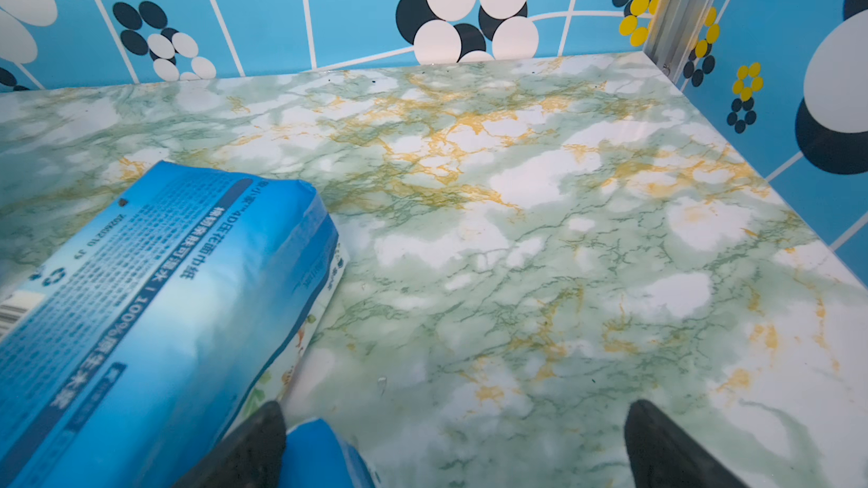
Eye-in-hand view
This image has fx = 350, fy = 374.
**Forward gap along the gripper's pointing direction between gripper tips and the blue-and-white pack seen at 148,339?**
The fingertips would draw level with the blue-and-white pack seen at 148,339 after a forward move of 24 mm.

**Tell me the horizontal and vertical moves to align the end effector with the blue-and-white pack seen at 148,339.**
Depth aside, aligning with the blue-and-white pack seen at 148,339 needs a move of 99 mm left and 4 mm up.

